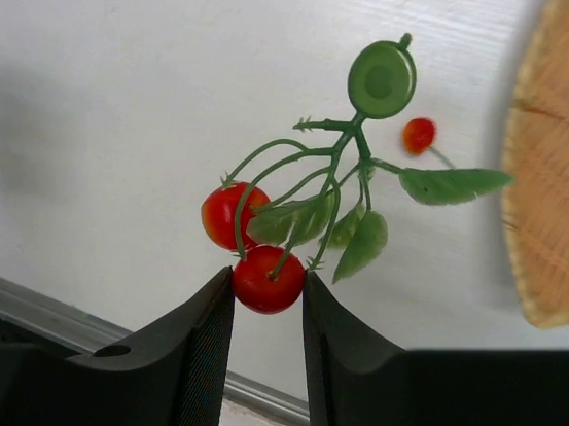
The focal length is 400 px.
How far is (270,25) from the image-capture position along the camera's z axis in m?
0.309

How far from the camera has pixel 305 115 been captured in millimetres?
316

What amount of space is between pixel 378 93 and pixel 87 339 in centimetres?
41.0

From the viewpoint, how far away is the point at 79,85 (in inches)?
14.48

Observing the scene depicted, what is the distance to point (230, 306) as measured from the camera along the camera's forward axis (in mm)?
126

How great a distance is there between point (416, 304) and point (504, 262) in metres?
0.073

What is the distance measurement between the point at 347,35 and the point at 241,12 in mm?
84

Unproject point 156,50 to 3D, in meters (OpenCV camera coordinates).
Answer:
(-0.106, -0.134, 0.340)

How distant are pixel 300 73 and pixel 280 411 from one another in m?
0.306

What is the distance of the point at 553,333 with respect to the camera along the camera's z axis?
29.7 centimetres

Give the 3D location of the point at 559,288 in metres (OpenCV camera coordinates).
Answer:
(0.172, 0.047, 0.247)

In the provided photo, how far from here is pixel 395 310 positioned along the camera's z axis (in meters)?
0.327

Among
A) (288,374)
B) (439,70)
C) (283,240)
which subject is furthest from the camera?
(288,374)

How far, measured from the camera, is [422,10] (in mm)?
280

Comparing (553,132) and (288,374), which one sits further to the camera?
(288,374)

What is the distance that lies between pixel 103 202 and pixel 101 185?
0.016 m

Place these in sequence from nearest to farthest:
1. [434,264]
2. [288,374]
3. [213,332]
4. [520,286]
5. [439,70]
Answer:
[213,332], [520,286], [439,70], [434,264], [288,374]

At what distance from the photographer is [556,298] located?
24.3 centimetres

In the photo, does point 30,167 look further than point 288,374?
Yes

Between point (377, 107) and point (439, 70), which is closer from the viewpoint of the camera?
point (377, 107)

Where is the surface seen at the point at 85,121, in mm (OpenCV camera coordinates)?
(-183, -84, 373)

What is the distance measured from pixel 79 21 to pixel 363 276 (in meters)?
0.327

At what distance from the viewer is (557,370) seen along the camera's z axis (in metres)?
0.032
